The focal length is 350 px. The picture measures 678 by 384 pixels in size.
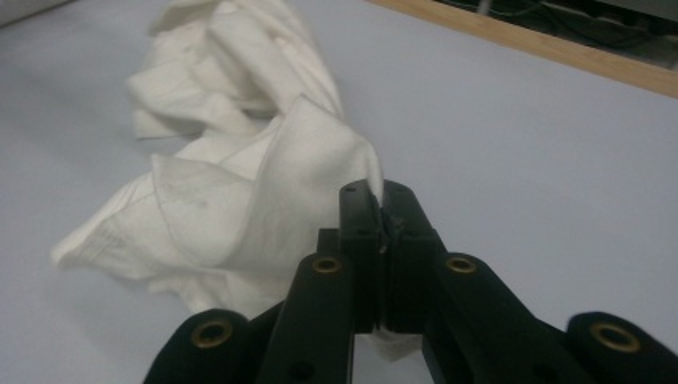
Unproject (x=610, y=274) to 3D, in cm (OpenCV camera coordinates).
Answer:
(15.3, 4.7, 19.4)

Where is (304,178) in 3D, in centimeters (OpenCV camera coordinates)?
(-1.2, -0.5, 12.8)

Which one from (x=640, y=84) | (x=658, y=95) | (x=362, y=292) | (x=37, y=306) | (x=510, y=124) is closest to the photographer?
(x=362, y=292)

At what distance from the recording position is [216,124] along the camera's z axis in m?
0.217

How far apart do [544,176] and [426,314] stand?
0.673 ft

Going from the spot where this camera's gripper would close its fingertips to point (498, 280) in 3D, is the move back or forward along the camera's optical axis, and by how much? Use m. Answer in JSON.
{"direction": "back", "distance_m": 0.045}

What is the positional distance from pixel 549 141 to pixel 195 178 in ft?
0.818

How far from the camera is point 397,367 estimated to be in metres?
0.161

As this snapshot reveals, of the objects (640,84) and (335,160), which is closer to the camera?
(335,160)

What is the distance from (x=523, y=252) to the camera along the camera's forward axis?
0.200 meters

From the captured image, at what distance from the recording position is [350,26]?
0.355 metres

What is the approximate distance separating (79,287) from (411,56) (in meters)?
0.306

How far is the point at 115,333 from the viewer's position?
16.7 centimetres

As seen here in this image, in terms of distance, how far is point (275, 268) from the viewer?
13.1 centimetres

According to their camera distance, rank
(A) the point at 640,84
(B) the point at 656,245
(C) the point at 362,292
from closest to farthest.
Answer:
(C) the point at 362,292 < (B) the point at 656,245 < (A) the point at 640,84

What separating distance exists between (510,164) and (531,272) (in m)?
0.084

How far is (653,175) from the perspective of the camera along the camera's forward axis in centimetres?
24.3

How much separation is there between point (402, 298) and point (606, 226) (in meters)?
0.204

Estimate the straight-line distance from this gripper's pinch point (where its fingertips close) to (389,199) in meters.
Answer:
0.014

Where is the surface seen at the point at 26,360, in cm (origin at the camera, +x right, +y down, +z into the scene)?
(-14.3, 7.8, 15.9)

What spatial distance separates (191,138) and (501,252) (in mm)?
216

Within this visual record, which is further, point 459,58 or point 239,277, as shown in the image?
point 459,58

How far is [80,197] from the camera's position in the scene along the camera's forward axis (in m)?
0.214

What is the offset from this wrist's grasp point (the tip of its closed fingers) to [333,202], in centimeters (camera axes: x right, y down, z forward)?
(-1.1, -0.2, 1.9)

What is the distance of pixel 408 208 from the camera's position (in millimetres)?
91

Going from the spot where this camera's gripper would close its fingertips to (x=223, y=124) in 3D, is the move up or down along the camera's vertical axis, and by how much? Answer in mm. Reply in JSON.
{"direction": "up", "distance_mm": 48}

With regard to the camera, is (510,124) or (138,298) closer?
(138,298)
